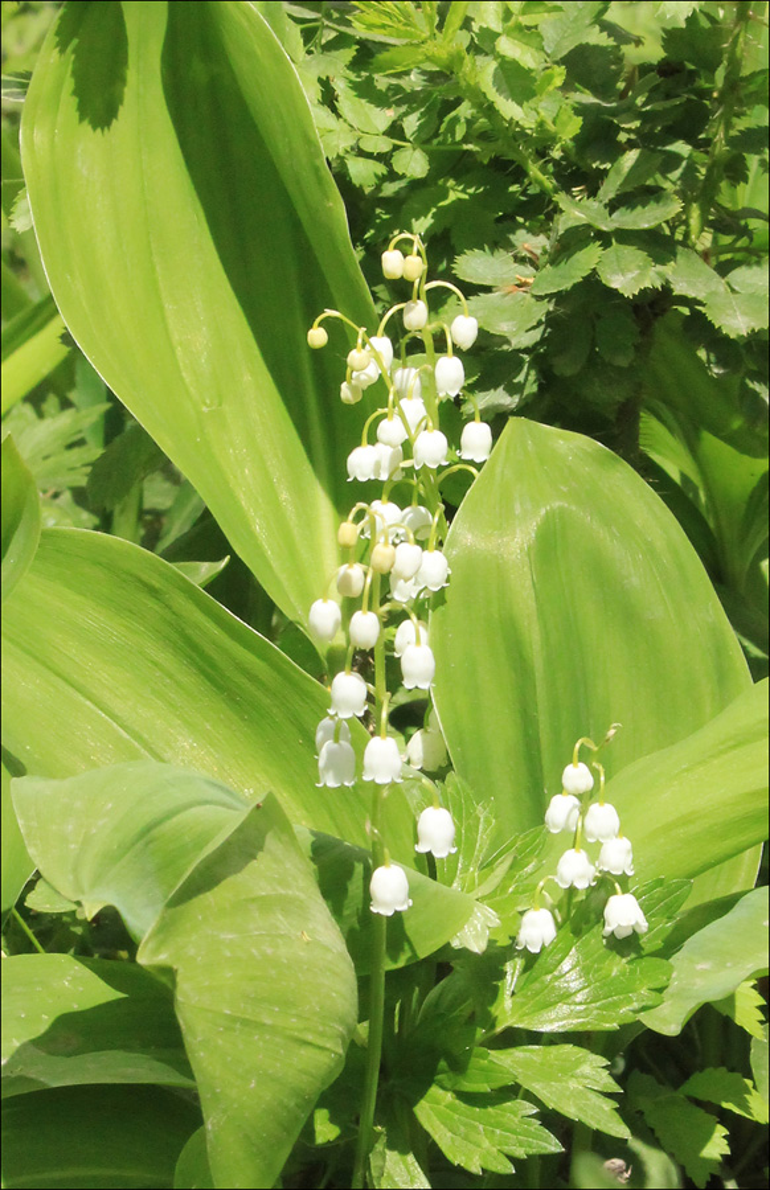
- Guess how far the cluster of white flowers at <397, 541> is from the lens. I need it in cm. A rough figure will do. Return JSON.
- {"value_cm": 32}
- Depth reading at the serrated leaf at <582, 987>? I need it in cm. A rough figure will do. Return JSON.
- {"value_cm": 31}
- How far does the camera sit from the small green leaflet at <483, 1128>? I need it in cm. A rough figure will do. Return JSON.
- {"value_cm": 30}
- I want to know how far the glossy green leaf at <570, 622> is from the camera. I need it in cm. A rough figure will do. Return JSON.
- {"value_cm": 34}
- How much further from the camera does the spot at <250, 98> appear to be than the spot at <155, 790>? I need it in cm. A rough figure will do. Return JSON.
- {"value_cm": 6}
